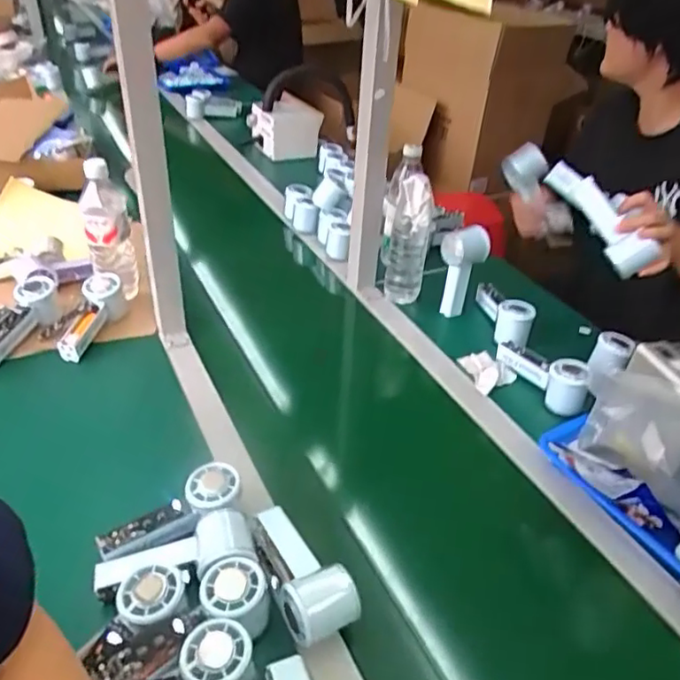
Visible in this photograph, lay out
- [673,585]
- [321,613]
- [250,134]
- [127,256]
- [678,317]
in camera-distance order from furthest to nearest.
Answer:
[250,134] > [678,317] > [127,256] > [673,585] > [321,613]

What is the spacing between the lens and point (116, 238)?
0.907 m

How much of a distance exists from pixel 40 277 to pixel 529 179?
812 mm

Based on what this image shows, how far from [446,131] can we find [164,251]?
160.5 cm

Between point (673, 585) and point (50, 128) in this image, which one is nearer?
point (673, 585)

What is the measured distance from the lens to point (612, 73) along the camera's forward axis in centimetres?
119.6

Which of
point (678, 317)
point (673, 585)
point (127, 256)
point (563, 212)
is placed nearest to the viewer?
point (673, 585)

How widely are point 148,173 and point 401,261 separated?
420mm

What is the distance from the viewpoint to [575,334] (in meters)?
1.013

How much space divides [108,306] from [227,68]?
4.634ft

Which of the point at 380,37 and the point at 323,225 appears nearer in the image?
the point at 380,37

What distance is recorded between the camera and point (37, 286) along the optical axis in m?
0.909

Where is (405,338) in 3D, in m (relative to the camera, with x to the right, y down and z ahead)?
(0.103, -0.002, 0.950)

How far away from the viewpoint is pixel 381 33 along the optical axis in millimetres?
707

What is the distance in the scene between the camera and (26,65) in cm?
191.6

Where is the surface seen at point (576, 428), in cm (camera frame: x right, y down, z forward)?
(29.4, 11.0, 75.2)

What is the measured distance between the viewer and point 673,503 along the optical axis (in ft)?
2.104

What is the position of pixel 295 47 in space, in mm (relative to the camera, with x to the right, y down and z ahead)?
(-138, -900, 1867)

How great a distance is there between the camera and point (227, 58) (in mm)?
2009

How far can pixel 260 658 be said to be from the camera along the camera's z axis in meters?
0.529

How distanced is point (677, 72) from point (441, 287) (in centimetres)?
52.2

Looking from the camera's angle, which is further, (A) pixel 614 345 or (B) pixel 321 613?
(A) pixel 614 345

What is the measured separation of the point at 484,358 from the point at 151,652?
59.3 cm
